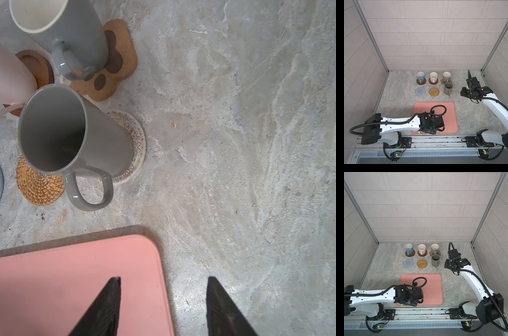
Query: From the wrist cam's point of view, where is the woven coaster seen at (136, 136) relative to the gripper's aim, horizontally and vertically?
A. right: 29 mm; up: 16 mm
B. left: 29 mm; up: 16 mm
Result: B.
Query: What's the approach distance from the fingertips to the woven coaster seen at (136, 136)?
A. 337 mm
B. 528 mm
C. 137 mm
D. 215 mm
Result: D.
